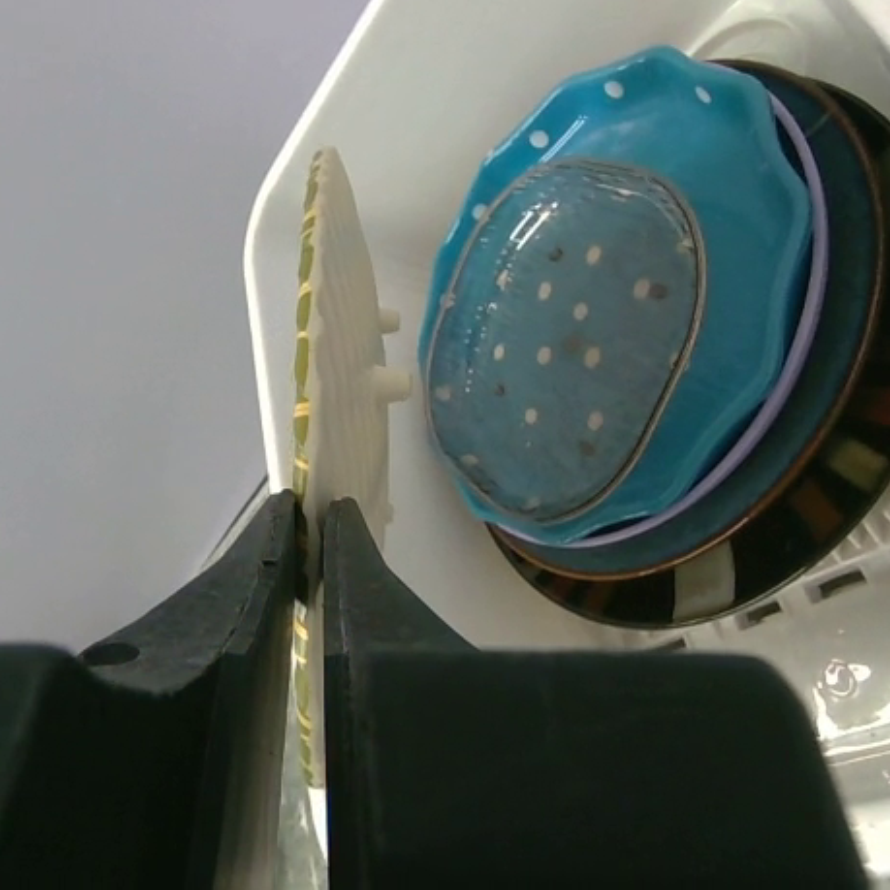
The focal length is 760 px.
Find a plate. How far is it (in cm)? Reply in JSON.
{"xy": [687, 123], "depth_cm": 27.6}
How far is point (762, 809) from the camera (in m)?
0.029
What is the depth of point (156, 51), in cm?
41.2
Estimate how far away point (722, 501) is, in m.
0.250
